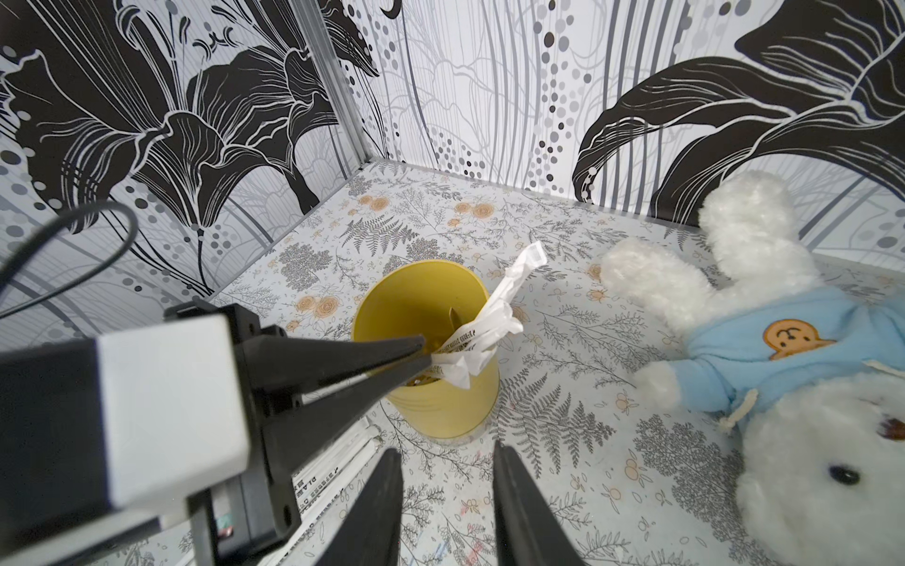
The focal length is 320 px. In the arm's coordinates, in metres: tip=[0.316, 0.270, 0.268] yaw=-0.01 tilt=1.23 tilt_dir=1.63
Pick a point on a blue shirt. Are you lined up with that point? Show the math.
Blue shirt: pixel (809, 337)
Where the gripper would land if lowered vertically: (504, 559)
Offset right in the picture ≈ 0.253 m
Offset up in the picture ≈ 0.114 m
Picture right, in the arm's axes = (cos(yaw), sin(yaw)) = (cos(-0.01), sin(-0.01)) = (1.000, -0.010)
Picture up, in the arm's axes = (-sin(yaw), cos(yaw)) = (0.010, 1.000)
Move = offset right × picture right + offset up × picture up = 0.253 × (1.000, -0.010) + 0.114 × (0.010, 1.000) = (0.254, 0.111) m
Target = tip + move = (0.316, 0.270) + (0.254, 0.111) = (0.570, 0.381) m
Distance to move = √(0.254² + 0.111²) = 0.277 m
Lined up (within 0.02 m)? 0.277 ≥ 0.02, so no
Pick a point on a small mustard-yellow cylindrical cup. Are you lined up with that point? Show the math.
Small mustard-yellow cylindrical cup: pixel (407, 305)
Where the gripper would land if lowered vertically: (504, 559)
Offset right in the picture ≈ -0.068 m
Offset up in the picture ≈ 0.172 m
Picture right, in the arm's axes = (cos(yaw), sin(yaw)) = (cos(-0.01), sin(-0.01)) = (1.000, -0.010)
Picture up, in the arm's axes = (-sin(yaw), cos(yaw)) = (0.010, 1.000)
Move = offset right × picture right + offset up × picture up = -0.068 × (1.000, -0.010) + 0.172 × (0.010, 1.000) = (-0.066, 0.173) m
Target = tip + move = (0.316, 0.270) + (-0.066, 0.173) = (0.250, 0.443) m
Distance to move = √((-0.066)² + 0.173²) = 0.185 m
Lined up (within 0.02 m)? 0.185 ≥ 0.02, so no
